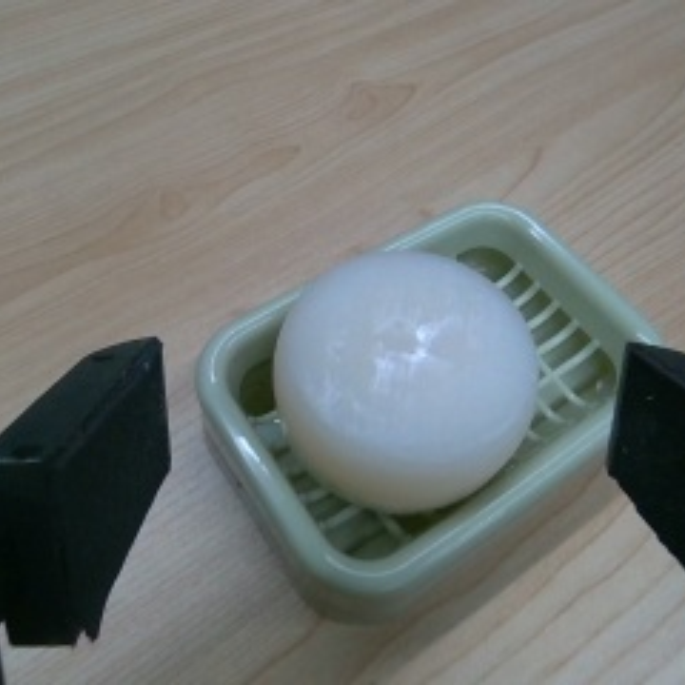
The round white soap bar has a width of 6 cm.
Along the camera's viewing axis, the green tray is 15 cm out.
